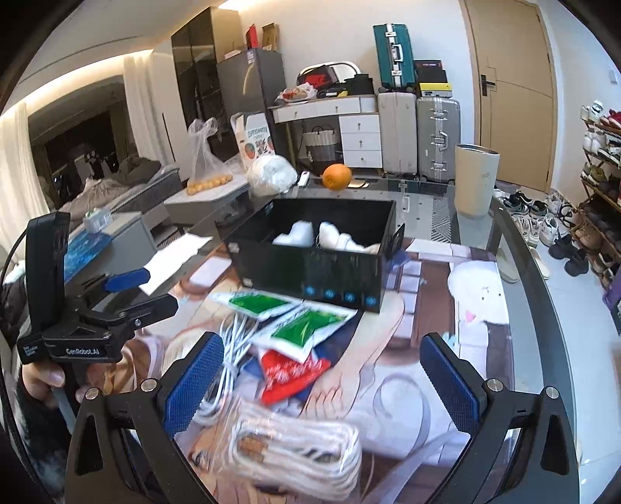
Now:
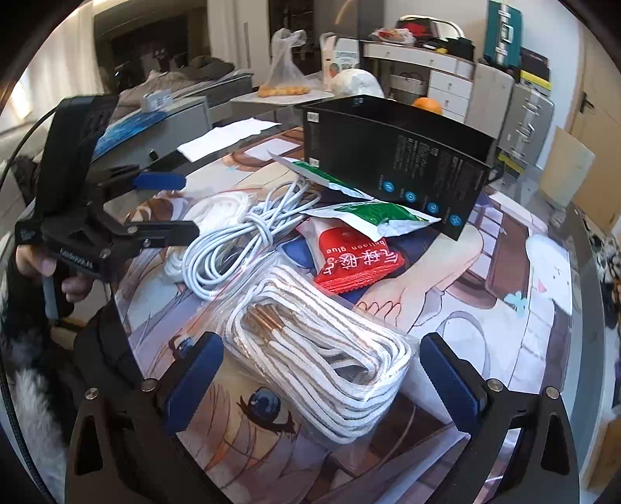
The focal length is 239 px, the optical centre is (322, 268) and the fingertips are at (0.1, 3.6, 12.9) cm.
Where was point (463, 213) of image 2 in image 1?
[375, 293]
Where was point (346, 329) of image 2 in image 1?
[309, 434]
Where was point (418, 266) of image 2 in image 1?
[349, 350]
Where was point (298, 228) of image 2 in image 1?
[249, 351]
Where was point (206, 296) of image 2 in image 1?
[203, 421]
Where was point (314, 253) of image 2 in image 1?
[264, 371]
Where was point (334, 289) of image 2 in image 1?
[286, 395]
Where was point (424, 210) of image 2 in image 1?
[342, 302]
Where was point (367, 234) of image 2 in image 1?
[295, 357]
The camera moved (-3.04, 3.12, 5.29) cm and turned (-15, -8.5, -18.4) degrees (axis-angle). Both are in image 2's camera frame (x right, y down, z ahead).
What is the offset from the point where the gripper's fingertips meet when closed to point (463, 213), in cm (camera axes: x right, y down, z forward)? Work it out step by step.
Same point in image 1: (375, 293)
Lens distortion: too large to triangulate
Depth ≈ 15.9 cm
Right of the camera ≈ 11.0 cm
Down from the camera ≈ -4.4 cm
Offset = (right, down, depth) - fingertips = (11.0, -4.4, 15.9) - (0.1, 3.6, 12.9) = (10.9, -8.0, 3.0) cm
Is that point where the fingertips would close? no
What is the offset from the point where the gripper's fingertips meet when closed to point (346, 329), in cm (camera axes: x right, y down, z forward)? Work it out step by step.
Same point in image 1: (309, 434)
Lens distortion: too large to triangulate
Depth ≈ 11.1 cm
Right of the camera = (x - centre x) × depth / focal length = (346 - 322) × 11.1 / 239 = 1.1 cm
Down from the camera = (y - centre y) × depth / focal length = (329 - 268) × 11.1 / 239 = 2.8 cm
Offset = (right, down, depth) - fingertips = (1.1, 2.8, 11.1) - (0.1, 3.6, 12.9) = (1.0, -0.8, -1.8) cm
Is that point where the fingertips would close? maybe
